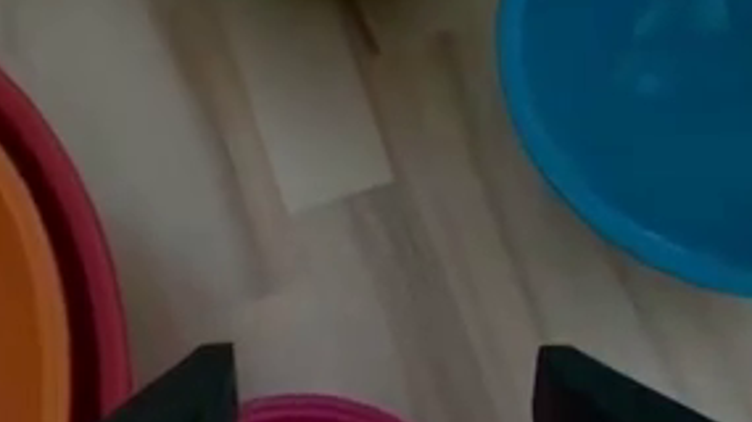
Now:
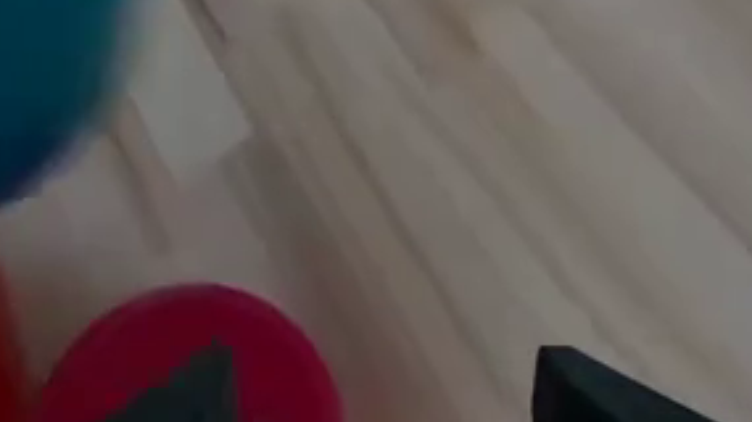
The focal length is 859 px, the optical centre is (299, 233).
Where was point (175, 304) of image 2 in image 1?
[320, 406]
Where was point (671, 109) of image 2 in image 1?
out of view
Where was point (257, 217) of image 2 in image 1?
[384, 279]
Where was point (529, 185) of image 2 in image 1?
[703, 341]
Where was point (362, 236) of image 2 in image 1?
[506, 340]
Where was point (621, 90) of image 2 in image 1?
out of view
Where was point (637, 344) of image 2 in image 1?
out of view
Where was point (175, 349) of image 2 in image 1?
out of view
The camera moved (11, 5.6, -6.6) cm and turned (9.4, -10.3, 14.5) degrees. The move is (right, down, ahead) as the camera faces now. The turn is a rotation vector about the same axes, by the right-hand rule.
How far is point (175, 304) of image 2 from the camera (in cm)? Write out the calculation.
Match in image 1: (320, 406)
Lens distortion: small
With the camera's turn undone = (320, 406) rotated by (-9.4, 10.3, -14.5) degrees = (546, 532)
Shift in x = 546 - 175 = 371 px
Pixels from centre = 546 - 299 = 247 px
Depth = (focal length * move right - pixels from centre * move ahead) / shift = (859 * 11 - 247 * (-6.6)) / 371 = (9449 - (-1630.2)) / 371 = 11079.2 / 371 = 29.9 cm
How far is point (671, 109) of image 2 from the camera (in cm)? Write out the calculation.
Match in image 1: out of view, so can't triangulate
Depth ≈ 30.9 cm
